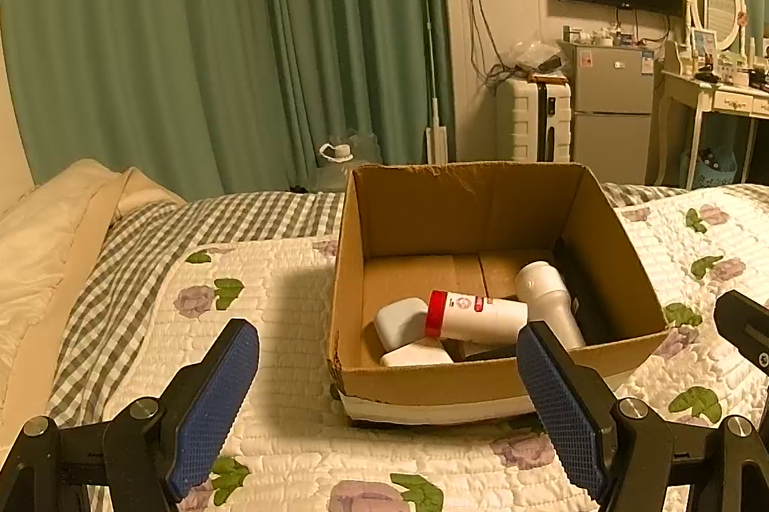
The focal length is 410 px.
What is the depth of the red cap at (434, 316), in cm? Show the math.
Actual span ~ 3.6 cm
Edge pixels: (431, 337), (439, 291)
Span in pixels = sqrt((439 - 431)**2 + (337 - 291)**2) = 47 px
Distance = focal length * actual span / span in pixels = 410 * 3.6 / 47 = 31.4 cm
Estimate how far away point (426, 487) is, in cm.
21.9
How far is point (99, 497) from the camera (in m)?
0.194
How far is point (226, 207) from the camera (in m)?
0.547
